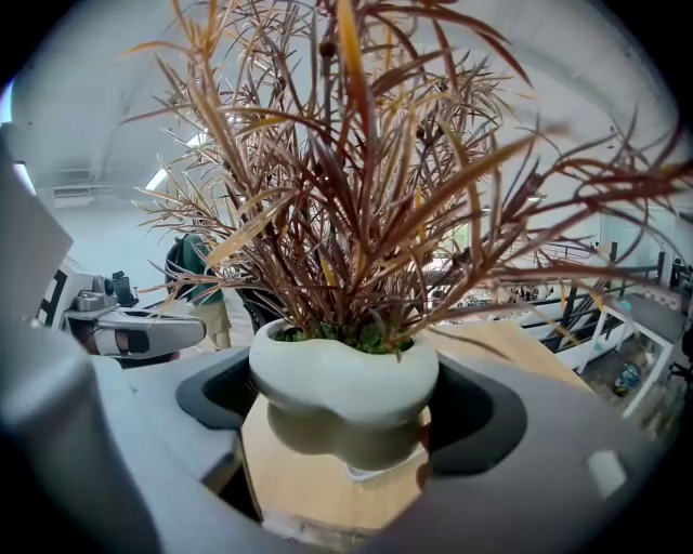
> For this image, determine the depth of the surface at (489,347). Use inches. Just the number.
20.7
